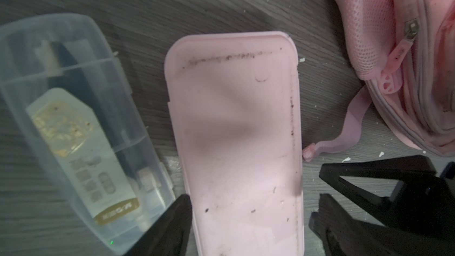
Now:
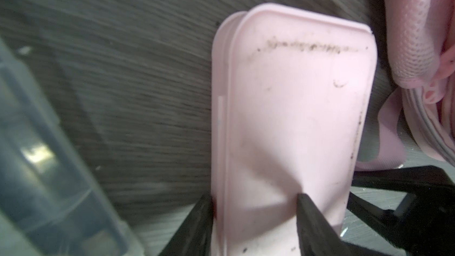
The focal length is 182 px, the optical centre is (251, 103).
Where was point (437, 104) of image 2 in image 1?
[398, 95]
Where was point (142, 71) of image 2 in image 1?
hidden
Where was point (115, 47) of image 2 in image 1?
[161, 51]
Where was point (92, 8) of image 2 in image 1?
[150, 30]
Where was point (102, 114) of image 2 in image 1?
[151, 92]
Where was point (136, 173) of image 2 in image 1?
[169, 133]
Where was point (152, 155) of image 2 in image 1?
hidden
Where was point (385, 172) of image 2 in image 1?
moved
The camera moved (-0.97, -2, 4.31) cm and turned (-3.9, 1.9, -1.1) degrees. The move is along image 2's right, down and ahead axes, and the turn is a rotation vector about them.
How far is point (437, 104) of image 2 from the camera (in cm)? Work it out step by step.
In image 1: (398, 95)
Lens distortion: small
With the camera's turn undone = (398, 95) rotated by (3.9, -1.9, 1.1) degrees = (389, 86)
Shift in x = 389 - 437 = -48 px
Pixels from centre = 389 - 251 = 138 px
Depth = (focal length × move right - pixels from centre × move ahead) / shift = (182 × (-0.97) - 138 × 4.31) / (-48) = (-176.54 - 594.78) / (-48) = -771.32 / (-48) = 16.1 cm
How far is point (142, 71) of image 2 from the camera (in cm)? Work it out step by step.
In image 1: hidden, so can't triangulate
Depth ≈ 7.3 cm
